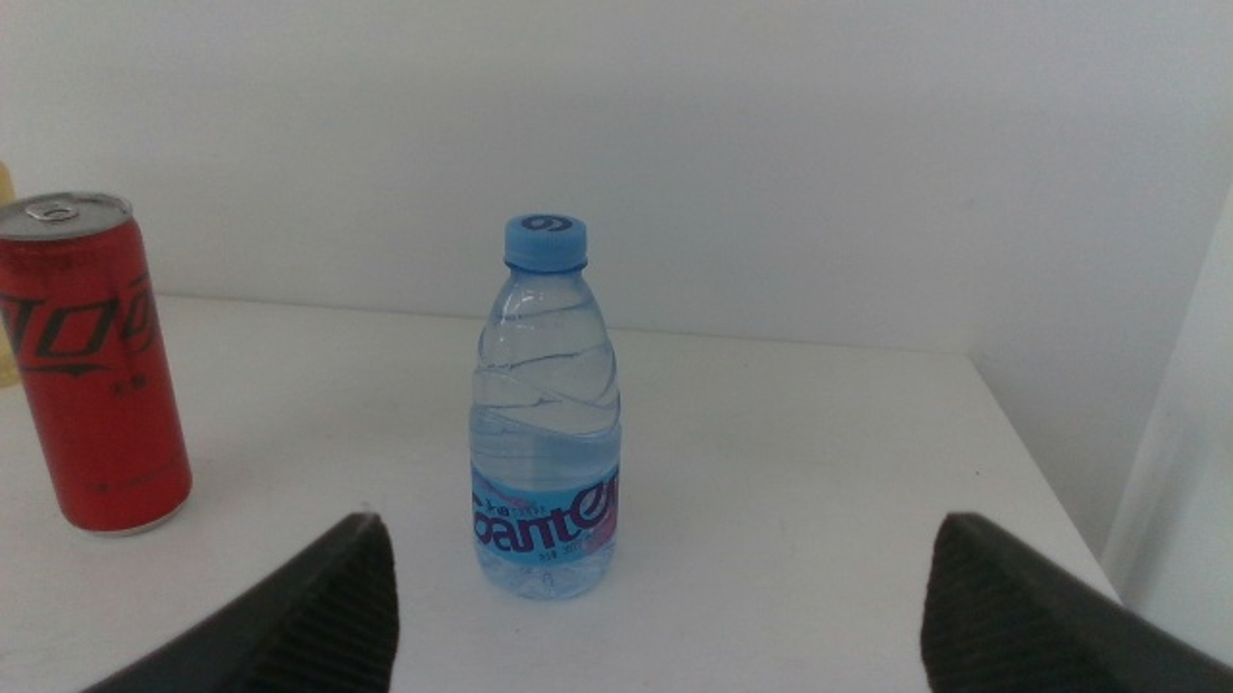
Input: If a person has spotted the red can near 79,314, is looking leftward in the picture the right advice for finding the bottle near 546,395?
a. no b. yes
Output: a
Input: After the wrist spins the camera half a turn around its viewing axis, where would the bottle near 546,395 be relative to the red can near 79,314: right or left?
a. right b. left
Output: b
